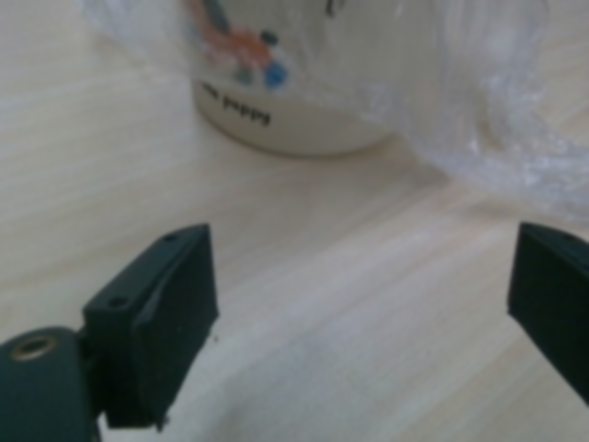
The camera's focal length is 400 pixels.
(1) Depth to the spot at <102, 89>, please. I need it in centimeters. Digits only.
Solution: 22.9
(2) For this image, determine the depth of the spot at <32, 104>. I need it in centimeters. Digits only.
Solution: 21.8
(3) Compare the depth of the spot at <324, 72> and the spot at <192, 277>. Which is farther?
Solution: spot at <324, 72>
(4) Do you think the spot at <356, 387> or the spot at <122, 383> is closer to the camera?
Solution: spot at <122, 383>
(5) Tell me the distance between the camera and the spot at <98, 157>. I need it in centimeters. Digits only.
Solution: 19.8
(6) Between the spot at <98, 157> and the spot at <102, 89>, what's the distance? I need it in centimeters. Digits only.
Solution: 5.5
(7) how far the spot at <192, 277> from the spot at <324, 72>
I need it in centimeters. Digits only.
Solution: 10.0
